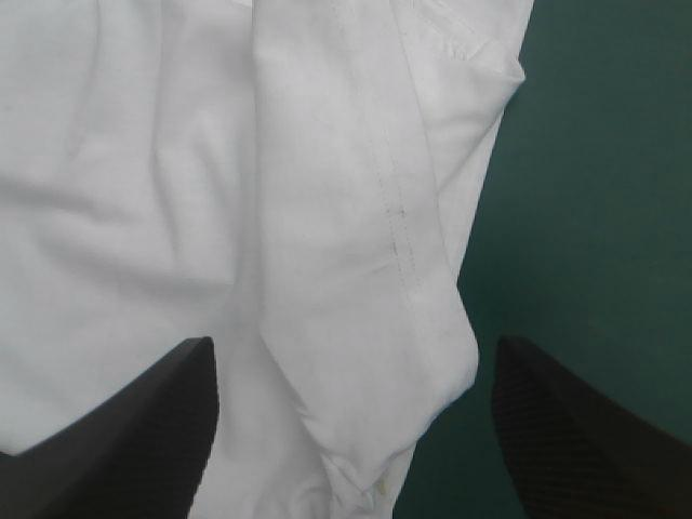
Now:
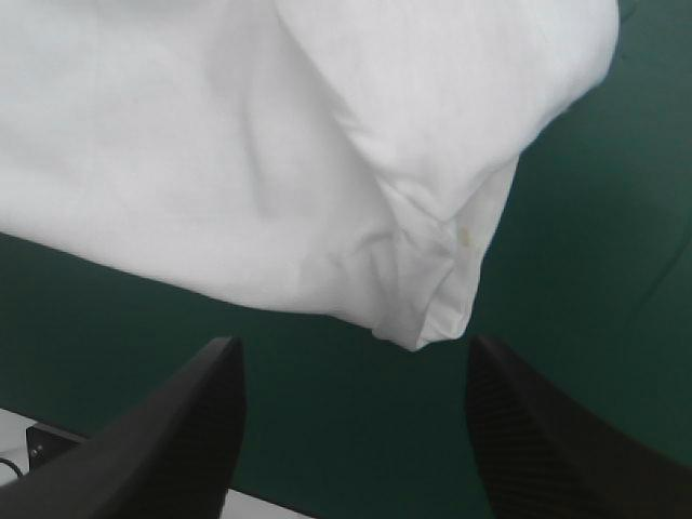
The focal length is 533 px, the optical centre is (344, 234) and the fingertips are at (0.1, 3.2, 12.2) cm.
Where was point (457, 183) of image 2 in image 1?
[374, 462]
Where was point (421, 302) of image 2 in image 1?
out of view
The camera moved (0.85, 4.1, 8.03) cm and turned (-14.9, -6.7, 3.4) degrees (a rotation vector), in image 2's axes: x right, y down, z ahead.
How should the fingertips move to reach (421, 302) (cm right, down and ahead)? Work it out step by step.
Same point in image 1: out of view, so can't triangulate
Depth ≈ 15.9 cm
Right of the camera = (x − centre x) × depth / focal length = (421 − 344) × 15.9 / 533 = 2.3 cm
Down from the camera = (y − centre y) × depth / focal length = (302 − 234) × 15.9 / 533 = 2.0 cm
From the fingertips = (right, down, depth) − fingertips = (2.3, 2.0, 15.9) − (0.1, 3.2, 12.2) = (2.2, -1.2, 3.7) cm
If I closed now, would that point be between the fingertips? no
